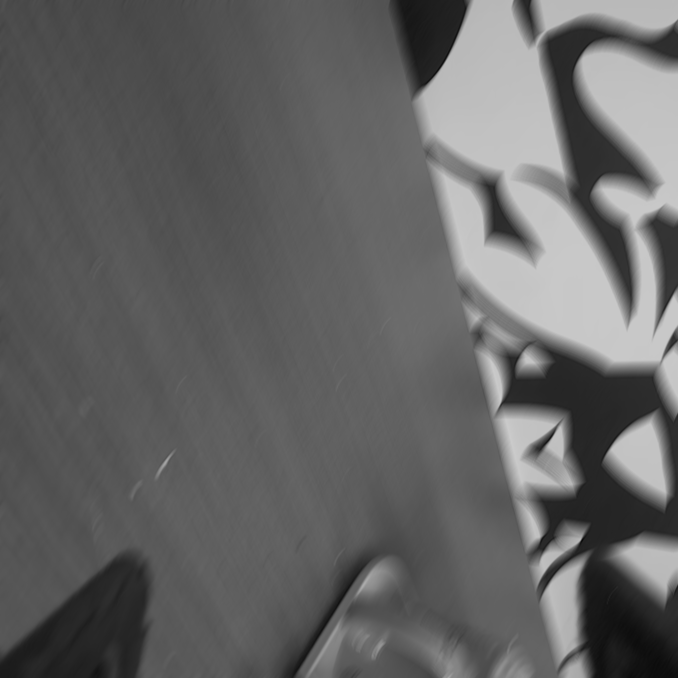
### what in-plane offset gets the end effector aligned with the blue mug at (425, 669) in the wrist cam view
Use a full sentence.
The lateral and vertical move bringing the gripper in line with the blue mug at (425, 669) is 4.5 cm right and 23.8 cm down.

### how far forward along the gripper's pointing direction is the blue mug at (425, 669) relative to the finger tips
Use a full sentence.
Looking down the gripper's axis, the fingertips are behind the blue mug at (425, 669) by 11.2 cm.

